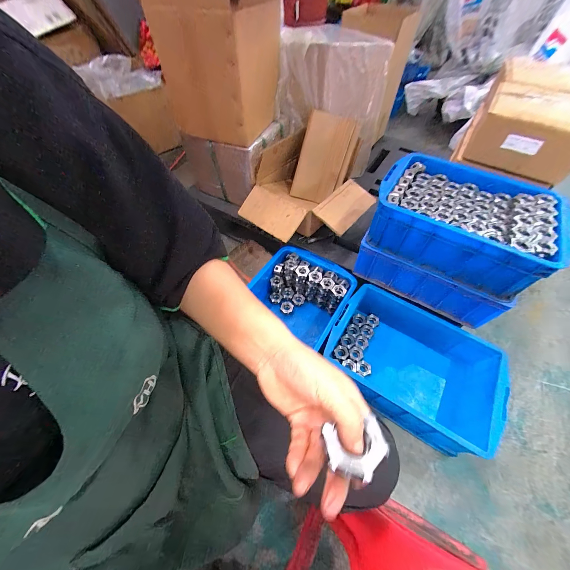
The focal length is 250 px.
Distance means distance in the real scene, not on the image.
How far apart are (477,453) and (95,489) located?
0.731 meters

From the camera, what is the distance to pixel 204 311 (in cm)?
28.3

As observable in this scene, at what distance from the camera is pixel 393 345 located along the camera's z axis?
88.5 cm

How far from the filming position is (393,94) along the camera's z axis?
149.4 centimetres

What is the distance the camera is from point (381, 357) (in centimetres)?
83.4

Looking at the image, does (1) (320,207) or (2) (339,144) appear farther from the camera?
(2) (339,144)

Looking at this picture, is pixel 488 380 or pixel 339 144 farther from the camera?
pixel 339 144

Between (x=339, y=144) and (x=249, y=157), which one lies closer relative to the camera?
(x=249, y=157)

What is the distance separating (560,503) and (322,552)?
24.64 inches

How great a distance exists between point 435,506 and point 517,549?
0.185m

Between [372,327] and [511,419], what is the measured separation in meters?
0.470

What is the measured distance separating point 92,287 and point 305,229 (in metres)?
0.802

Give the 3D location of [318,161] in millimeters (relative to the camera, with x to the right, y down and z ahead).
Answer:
(141, -513, 1039)

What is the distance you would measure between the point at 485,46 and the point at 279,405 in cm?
240.5

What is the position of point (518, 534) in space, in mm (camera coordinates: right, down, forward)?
(568, 607, 608)

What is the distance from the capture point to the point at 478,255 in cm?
58.4

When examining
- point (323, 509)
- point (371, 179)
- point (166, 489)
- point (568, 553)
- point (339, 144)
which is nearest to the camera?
point (323, 509)

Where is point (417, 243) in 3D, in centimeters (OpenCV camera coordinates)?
(34.7, -10.9, 65.3)

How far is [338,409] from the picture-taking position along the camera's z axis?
0.191 metres

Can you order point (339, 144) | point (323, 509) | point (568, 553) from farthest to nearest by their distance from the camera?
point (339, 144) > point (568, 553) > point (323, 509)

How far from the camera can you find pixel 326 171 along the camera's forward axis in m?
1.057

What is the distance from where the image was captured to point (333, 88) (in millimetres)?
911

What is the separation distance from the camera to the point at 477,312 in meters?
0.684
